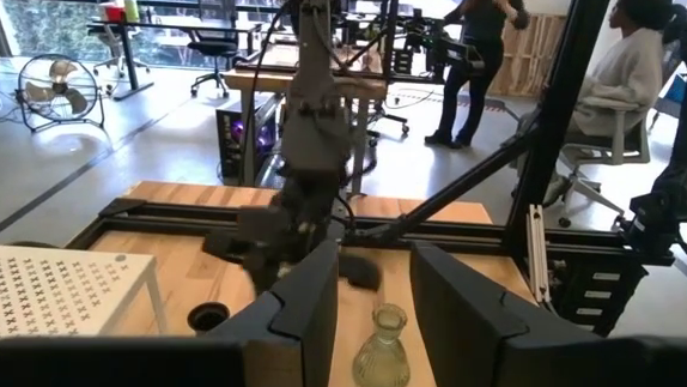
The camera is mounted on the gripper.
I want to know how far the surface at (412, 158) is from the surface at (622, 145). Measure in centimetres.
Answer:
Best guess: 148.0 cm.
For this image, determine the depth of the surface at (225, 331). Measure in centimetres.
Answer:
Maybe 5.9 cm.
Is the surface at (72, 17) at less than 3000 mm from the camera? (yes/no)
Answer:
No
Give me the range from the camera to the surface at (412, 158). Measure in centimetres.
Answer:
325.2 cm, roughly.
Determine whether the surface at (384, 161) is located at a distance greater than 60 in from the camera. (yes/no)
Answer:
Yes
